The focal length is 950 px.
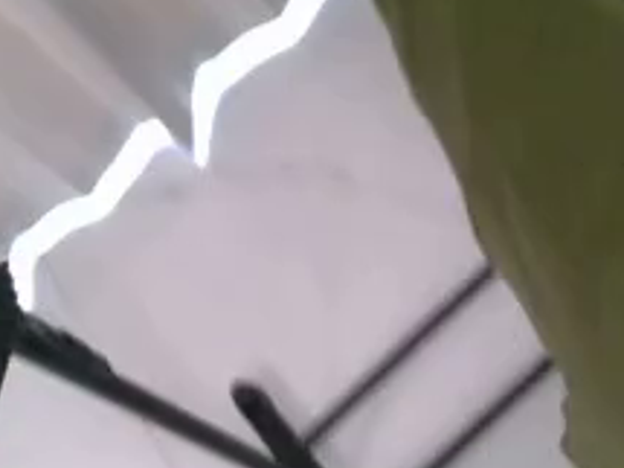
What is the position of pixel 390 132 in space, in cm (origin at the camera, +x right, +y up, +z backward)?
(11.1, 14.1, -136.1)

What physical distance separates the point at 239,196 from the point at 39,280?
1.197ft

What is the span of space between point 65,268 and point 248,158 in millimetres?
345

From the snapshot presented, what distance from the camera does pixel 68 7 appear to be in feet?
4.306

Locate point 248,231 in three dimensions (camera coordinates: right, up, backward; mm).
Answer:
(-93, 2, -1388)

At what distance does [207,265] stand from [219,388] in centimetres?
19.7

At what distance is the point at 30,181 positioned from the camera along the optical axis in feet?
4.840

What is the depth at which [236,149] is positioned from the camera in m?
1.466

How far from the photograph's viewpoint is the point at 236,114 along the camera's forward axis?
4.905 ft

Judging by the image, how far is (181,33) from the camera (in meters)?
1.453

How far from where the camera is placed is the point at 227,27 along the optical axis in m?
1.491

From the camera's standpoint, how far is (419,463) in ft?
3.645

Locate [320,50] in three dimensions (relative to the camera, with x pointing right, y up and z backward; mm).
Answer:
(14, 276, -1477)

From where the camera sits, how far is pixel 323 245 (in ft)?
4.332

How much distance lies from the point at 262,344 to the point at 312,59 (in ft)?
1.515

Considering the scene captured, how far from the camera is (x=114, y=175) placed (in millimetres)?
1529
